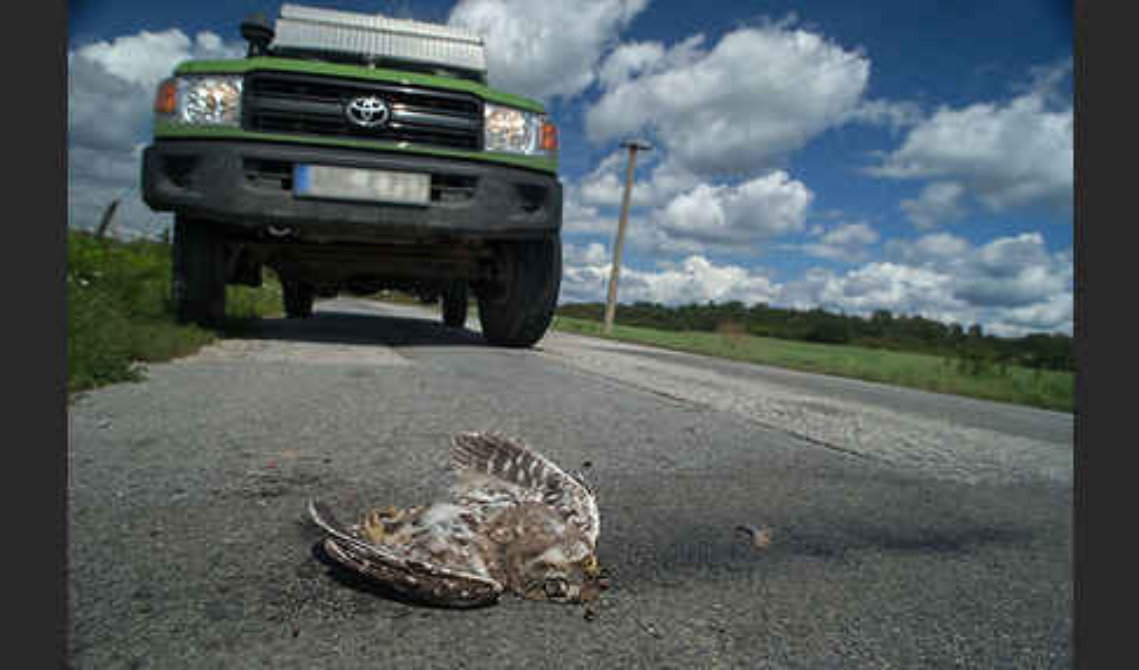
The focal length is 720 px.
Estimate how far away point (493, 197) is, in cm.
294.7
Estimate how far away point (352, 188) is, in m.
2.792
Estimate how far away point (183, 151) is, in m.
2.696
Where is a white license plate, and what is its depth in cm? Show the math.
Pixel: (362, 183)
Endpoints: (294, 179), (430, 188)
Size in the image = √((430 - 294)² + (188 - 179)²) = 136 px
Actual size ≈ 52.9 cm
Distance from the camera = focal length · actual size / size in the image = 720 · 52.9 / 136 = 280.1 cm
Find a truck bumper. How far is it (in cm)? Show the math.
Pixel: (270, 193)
Endpoints: (144, 179), (561, 212)
Size in the image = √((561 - 144)² + (212 - 179)²) = 418 px
Actual size ≈ 160.5 cm
Distance from the camera = focal length · actual size / size in the image = 720 · 160.5 / 418 = 276.5 cm
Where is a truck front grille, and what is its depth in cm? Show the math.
Pixel: (333, 99)
Endpoints: (244, 99), (481, 122)
Size in the image = √((481 - 244)² + (122 - 99)²) = 238 px
Actual size ≈ 92.1 cm
Distance from the camera = focal length · actual size / size in the image = 720 · 92.1 / 238 = 278.6 cm
